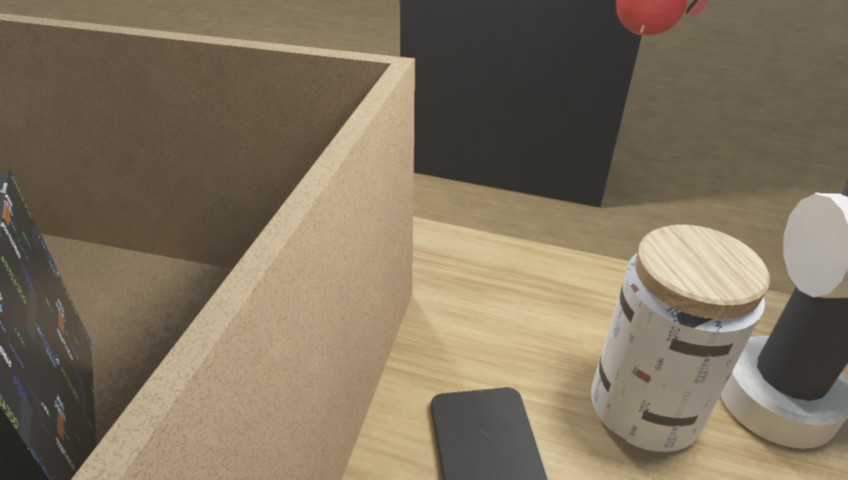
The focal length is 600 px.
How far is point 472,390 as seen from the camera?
45.0 cm

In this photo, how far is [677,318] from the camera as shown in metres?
0.346

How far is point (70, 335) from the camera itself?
0.424 meters

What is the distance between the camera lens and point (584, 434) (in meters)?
0.430

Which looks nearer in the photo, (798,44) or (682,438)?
(682,438)

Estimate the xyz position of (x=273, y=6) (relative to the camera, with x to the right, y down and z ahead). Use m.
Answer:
(-0.880, -1.365, 3.486)

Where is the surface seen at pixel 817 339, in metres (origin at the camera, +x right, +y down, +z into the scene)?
(0.254, 0.064, 0.385)

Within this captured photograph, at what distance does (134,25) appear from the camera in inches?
125.26

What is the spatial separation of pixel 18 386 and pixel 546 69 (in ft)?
5.253

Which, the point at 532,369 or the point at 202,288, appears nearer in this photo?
the point at 532,369

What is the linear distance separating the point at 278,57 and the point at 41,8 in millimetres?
3798

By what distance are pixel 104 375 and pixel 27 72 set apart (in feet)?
0.824

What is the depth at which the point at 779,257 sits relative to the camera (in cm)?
171.7

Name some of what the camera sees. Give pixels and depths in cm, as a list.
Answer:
- jar [677,334]: 34.9 cm

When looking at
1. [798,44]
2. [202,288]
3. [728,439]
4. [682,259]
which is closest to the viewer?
[682,259]

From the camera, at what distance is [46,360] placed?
351mm

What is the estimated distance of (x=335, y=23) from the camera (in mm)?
3267

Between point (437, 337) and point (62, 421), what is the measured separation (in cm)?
27.2
